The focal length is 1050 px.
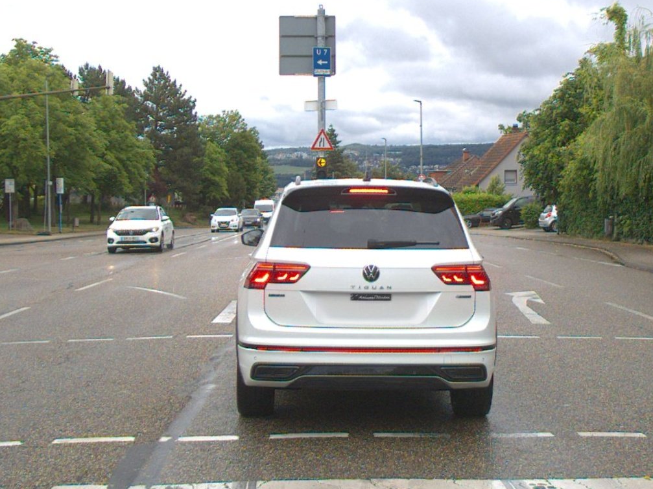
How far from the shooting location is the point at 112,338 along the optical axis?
40.1 feet

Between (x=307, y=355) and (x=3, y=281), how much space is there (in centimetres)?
1663

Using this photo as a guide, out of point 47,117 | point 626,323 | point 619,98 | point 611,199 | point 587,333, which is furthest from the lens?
point 47,117

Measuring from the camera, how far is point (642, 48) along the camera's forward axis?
35.2m

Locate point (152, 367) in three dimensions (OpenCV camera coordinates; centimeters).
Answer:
(-160, 107, 972)

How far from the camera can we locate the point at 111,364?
10.1 m

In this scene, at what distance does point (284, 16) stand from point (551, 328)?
84.8ft

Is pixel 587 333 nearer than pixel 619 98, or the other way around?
pixel 587 333

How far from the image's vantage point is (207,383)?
8.95 m

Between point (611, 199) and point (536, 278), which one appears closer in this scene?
point (536, 278)

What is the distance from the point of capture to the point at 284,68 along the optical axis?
121 feet

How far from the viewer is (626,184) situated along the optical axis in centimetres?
3435

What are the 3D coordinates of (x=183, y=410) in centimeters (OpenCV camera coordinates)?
(-104, 116, 777)

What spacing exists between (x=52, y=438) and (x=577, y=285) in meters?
14.0

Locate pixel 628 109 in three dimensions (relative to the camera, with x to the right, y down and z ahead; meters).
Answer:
(10.05, -4.27, 34.33)

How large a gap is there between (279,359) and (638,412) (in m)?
2.79

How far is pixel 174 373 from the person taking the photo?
9.42 metres

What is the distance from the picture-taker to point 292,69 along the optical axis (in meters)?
36.8

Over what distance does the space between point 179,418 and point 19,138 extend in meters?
55.7

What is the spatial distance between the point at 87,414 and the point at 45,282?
14628 millimetres

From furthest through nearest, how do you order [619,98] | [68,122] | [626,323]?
[68,122]
[619,98]
[626,323]

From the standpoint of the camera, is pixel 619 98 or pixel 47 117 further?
pixel 47 117

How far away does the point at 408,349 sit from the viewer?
21.9 ft
